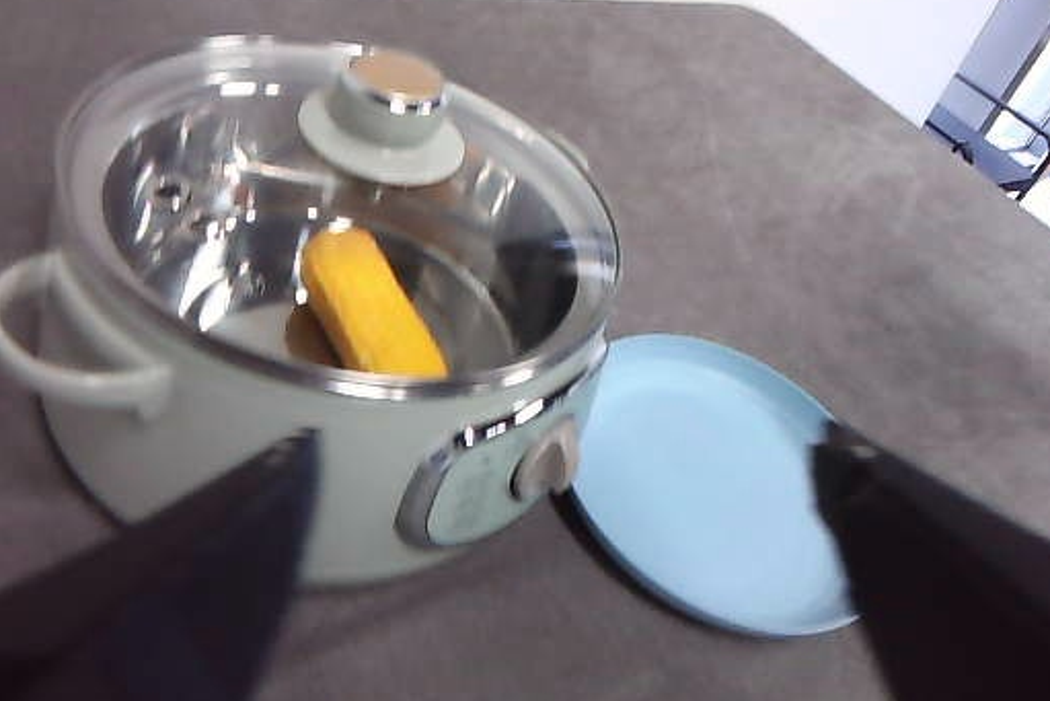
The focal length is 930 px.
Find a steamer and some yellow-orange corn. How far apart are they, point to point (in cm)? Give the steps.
Steamer: at (307, 327), depth ≈ 48.1 cm
Yellow-orange corn: at (377, 301), depth ≈ 44.9 cm
Difference across the image ≈ 4.5 cm
Depth difference = 48.1 - 44.9 = 3.2 cm
Straight-line distance = sqrt(difference across the image^2 + depth difference^2) = sqrt(4.5^2 + 3.2^2) = 5.5 cm
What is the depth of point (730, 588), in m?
0.47
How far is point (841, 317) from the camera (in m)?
0.71
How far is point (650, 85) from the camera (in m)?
0.93
